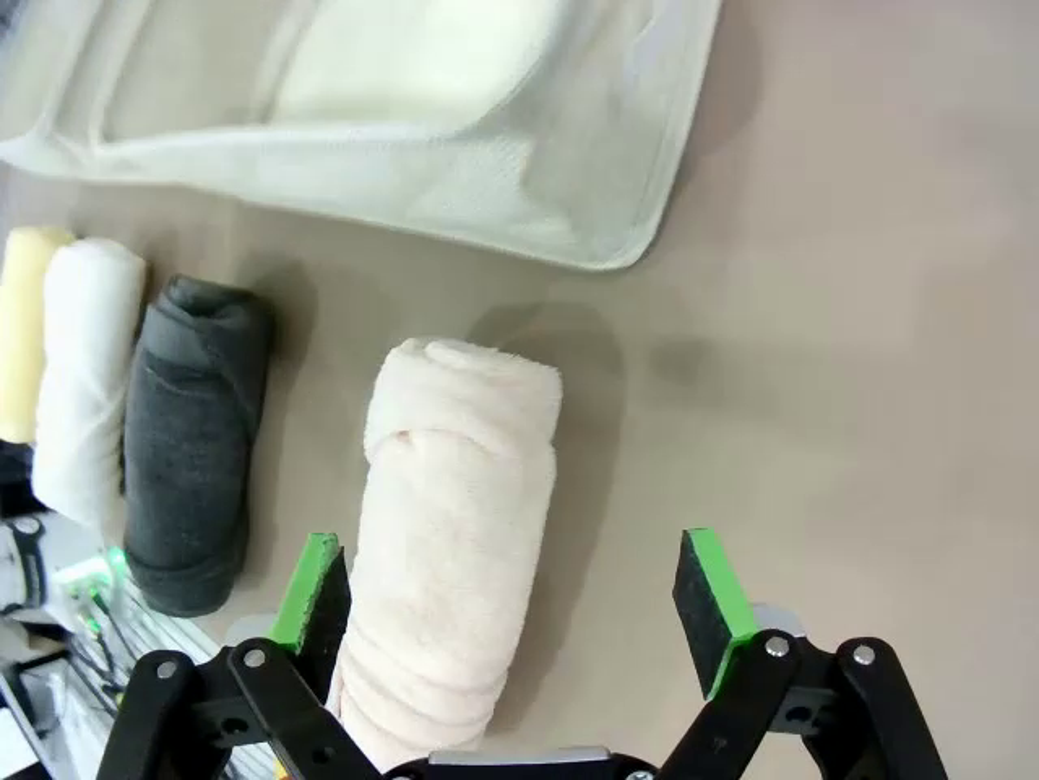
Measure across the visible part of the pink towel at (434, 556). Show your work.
True size: about 7.3 cm
Opposite edges: (357, 546), (535, 570)
Size in pixels = sqrt((535 - 357)^2 + (570 - 546)^2) = 180 px
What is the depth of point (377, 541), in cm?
22.0
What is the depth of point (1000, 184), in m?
0.175
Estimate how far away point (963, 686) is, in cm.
18.9
